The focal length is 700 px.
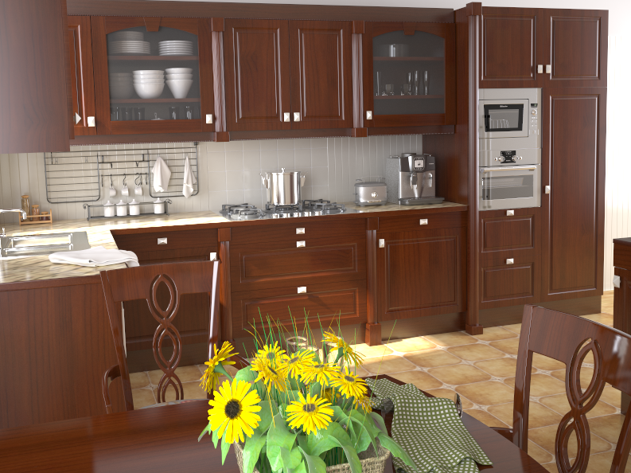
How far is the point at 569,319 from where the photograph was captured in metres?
1.38

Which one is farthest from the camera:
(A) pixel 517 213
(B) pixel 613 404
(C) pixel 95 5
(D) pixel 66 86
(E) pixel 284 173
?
(A) pixel 517 213

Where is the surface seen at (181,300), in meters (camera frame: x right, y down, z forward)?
(-0.75, 0.35, 3.90)

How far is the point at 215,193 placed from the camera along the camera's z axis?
4466mm

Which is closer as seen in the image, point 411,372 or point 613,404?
point 613,404

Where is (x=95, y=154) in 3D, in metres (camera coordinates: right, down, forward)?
(-1.33, -0.50, 4.18)

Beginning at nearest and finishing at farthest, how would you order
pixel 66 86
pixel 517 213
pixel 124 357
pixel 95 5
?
pixel 124 357, pixel 66 86, pixel 95 5, pixel 517 213

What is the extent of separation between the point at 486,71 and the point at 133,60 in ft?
7.01

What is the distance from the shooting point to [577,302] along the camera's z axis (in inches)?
191

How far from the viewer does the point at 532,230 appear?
4.63m

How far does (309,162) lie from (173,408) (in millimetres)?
3337

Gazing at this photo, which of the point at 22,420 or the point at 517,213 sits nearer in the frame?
the point at 22,420

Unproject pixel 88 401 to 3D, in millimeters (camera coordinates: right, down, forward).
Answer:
(-825, 600, 2560)

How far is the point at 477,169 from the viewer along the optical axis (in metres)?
4.34

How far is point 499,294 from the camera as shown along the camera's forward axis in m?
4.60

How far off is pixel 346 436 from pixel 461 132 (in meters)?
3.64

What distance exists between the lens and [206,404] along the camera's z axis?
1.45 m

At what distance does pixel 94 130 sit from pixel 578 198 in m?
3.10

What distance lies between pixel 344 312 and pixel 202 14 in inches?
75.2

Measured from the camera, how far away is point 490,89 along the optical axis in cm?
439

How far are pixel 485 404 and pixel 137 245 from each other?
1950 mm

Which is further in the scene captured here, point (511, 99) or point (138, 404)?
point (511, 99)

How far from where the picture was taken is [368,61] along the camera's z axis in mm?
4207
